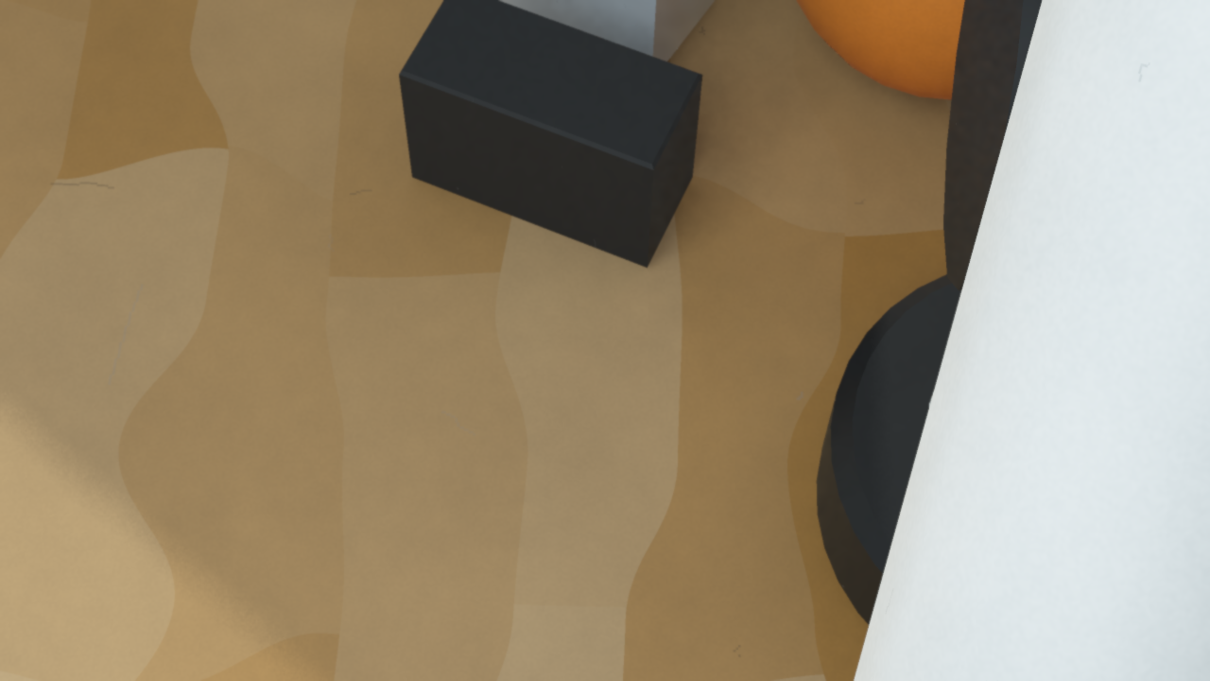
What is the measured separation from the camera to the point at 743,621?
422mm

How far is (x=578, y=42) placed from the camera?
1.445 ft

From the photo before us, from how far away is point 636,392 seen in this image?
44.7 cm

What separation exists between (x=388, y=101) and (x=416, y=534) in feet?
0.377

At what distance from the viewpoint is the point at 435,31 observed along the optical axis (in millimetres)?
441

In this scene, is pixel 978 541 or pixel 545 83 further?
pixel 545 83

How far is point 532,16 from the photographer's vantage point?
444 mm

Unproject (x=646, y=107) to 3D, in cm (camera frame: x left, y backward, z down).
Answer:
(-0.9, -43.2, -5.1)

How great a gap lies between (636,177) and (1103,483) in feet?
0.793

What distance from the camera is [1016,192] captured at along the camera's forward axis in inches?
8.23

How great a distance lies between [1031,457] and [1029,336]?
1.2cm

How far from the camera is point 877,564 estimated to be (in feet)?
1.295

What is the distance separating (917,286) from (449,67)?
12.0 cm

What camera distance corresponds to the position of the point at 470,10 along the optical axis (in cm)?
44.4

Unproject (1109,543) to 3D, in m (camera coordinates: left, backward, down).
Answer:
(-0.051, -0.198, 0.020)

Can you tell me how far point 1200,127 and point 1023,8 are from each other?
0.075 metres

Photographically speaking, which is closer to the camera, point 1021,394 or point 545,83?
point 1021,394

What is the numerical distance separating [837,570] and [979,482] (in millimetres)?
214

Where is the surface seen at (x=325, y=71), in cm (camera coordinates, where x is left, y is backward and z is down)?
(6.9, -48.8, -6.6)

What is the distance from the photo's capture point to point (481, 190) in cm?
46.4
